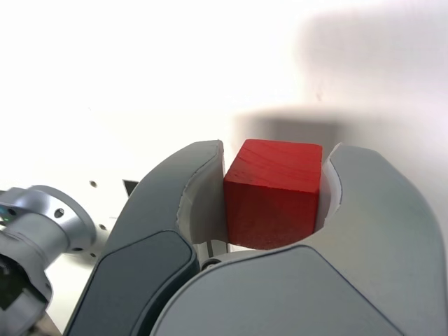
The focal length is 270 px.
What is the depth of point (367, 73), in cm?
17.0
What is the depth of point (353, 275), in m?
0.055
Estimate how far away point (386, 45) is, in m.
0.160
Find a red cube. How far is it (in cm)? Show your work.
Pixel: (273, 178)
Edge pixels: (224, 191), (318, 199)
Apparent size = sqrt((318 - 224)**2 + (199 - 191)**2) = 94 px
Physical size ~ 3.7 cm
Distance = focal length * physical size / apparent size = 270 * 3.7 / 94 = 10.6 cm
